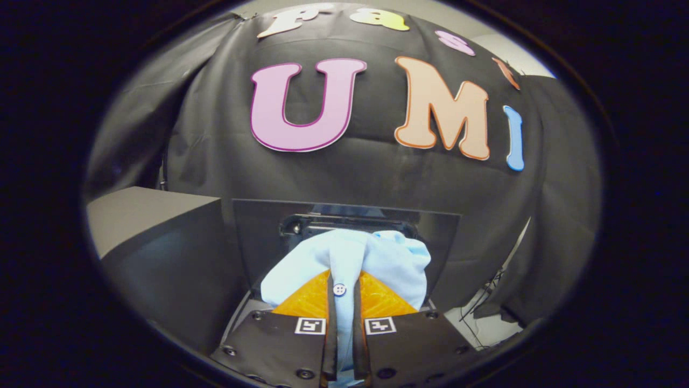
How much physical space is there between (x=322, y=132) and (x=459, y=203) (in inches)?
17.32

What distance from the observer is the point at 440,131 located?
0.377 metres

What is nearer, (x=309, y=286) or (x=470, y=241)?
(x=309, y=286)

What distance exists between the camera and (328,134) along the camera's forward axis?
15.51 inches

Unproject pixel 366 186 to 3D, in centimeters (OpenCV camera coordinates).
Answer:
(4.4, -4.2, 43.6)

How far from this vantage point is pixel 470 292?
0.596 meters

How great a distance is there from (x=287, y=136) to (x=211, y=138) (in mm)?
271

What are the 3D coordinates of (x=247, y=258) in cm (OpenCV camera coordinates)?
(-18.8, 12.2, 27.1)

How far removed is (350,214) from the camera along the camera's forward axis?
0.820ft

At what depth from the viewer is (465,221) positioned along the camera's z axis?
0.466 meters

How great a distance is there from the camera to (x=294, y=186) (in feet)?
1.430

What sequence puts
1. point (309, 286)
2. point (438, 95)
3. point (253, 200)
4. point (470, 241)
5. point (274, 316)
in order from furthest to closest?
1. point (470, 241)
2. point (438, 95)
3. point (253, 200)
4. point (309, 286)
5. point (274, 316)

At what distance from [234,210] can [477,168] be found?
60.5 centimetres

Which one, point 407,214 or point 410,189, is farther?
point 410,189

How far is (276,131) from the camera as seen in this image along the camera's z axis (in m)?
0.391

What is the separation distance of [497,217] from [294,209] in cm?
65.5

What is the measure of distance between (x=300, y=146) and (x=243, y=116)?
217mm

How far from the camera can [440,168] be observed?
41.8cm

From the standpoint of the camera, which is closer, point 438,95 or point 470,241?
point 438,95

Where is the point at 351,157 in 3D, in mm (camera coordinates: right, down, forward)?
(6, -120, 414)

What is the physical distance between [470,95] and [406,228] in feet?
1.653

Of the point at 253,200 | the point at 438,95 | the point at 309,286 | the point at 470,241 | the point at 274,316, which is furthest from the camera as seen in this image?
the point at 470,241

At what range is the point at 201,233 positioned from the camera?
0.625ft
